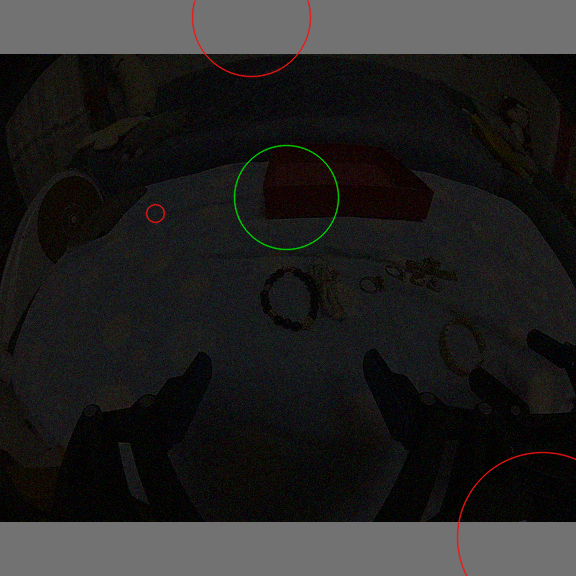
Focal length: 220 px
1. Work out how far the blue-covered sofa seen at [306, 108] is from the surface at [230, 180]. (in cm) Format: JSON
{"result_cm": 94}
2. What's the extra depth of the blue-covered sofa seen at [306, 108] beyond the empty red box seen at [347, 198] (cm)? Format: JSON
{"result_cm": 62}
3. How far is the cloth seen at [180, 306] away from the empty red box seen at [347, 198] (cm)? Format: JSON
{"result_cm": 24}
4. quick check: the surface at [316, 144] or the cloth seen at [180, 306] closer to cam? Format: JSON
{"result": "cloth seen at [180, 306]"}
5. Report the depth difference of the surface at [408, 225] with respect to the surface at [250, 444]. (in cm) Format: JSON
{"result_cm": 15}
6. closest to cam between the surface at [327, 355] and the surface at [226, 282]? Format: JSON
{"result": "surface at [327, 355]"}
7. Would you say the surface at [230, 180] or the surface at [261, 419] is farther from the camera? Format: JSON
{"result": "surface at [230, 180]"}
